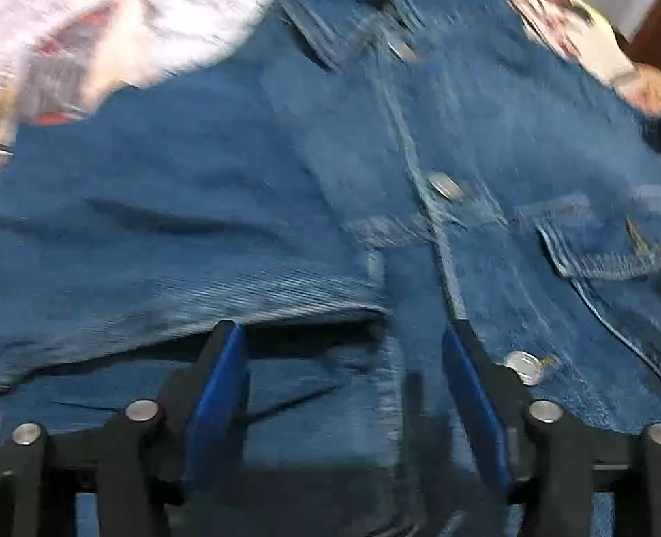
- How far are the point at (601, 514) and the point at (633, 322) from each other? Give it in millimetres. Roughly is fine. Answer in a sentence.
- The actual distance between the point at (601, 514) and the point at (633, 322) is close to 99 millimetres.
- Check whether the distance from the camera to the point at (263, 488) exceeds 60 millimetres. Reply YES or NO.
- YES
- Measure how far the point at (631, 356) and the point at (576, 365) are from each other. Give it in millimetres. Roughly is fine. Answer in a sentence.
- Measured point to point, the point at (631, 356) and the point at (576, 365) are 34 millimetres apart.
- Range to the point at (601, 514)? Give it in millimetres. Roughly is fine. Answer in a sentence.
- The distance from the camera to the point at (601, 514) is 110 millimetres.
